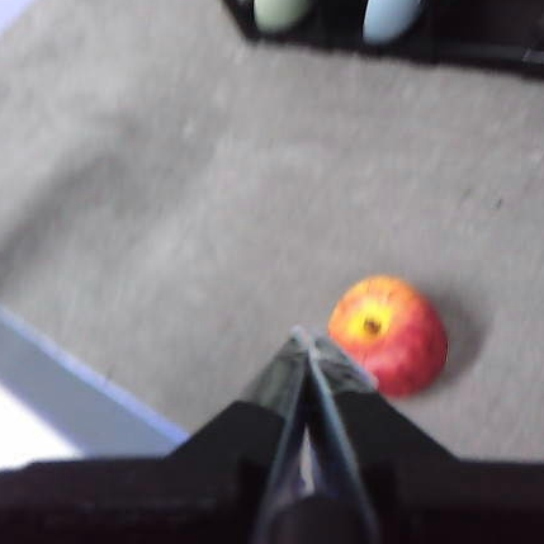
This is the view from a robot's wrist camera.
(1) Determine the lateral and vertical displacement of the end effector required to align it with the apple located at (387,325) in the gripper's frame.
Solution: 4.6 cm right and 9.5 cm down
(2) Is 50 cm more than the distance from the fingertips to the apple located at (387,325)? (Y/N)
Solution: Y
